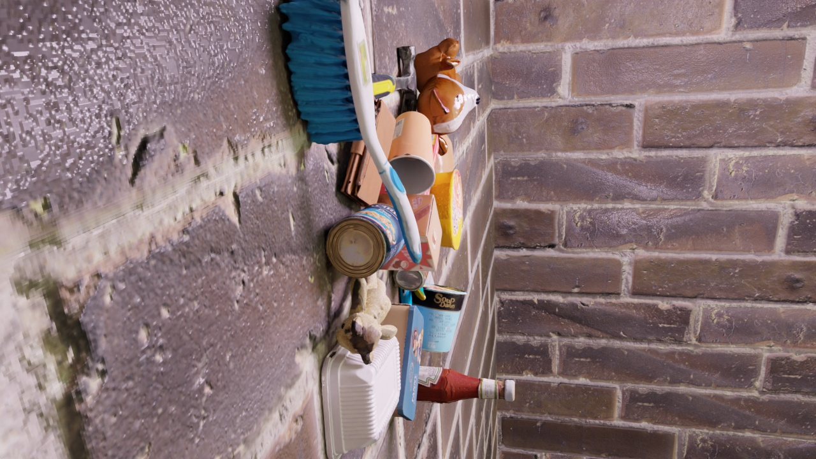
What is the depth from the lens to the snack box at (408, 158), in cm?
94.7
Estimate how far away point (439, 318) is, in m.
1.07
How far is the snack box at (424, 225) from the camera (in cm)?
87.5
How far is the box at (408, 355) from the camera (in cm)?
91.2
